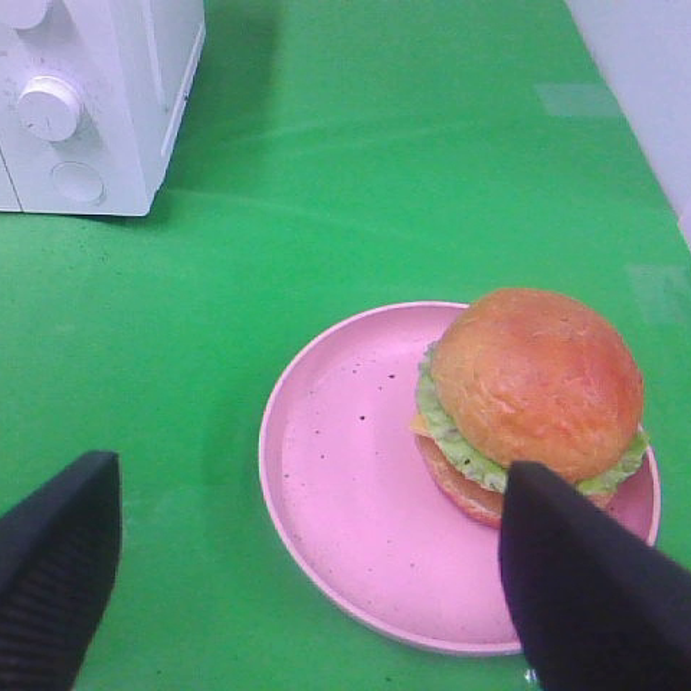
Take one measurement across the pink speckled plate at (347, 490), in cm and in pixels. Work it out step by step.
Actual span ≈ 18.8 cm
Edge pixels: (350, 319), (403, 641)
Span in the image = sqrt((403 - 350)^2 + (641 - 319)^2) = 326 px
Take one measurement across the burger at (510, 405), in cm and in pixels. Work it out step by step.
Actual span ≈ 11.5 cm
Edge pixels: (412, 424), (643, 381)
Span in the image = sqrt((643 - 412)^2 + (424 - 381)^2) = 235 px
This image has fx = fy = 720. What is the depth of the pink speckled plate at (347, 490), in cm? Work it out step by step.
Distance from the camera = focal length * actual span / span in the image = 720 * 18.8 / 326 = 41.5 cm
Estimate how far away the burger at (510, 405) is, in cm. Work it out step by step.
Distance from the camera = focal length * actual span / span in the image = 720 * 11.5 / 235 = 35.2 cm
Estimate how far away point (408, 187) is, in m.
0.578
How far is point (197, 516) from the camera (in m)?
0.393
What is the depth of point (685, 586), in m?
0.083
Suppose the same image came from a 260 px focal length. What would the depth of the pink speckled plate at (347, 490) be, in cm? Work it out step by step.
Distance from the camera = focal length * actual span / span in the image = 260 * 18.8 / 326 = 15.0 cm
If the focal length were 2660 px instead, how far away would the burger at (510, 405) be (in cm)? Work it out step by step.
Distance from the camera = focal length * actual span / span in the image = 2660 * 11.5 / 235 = 130.2 cm
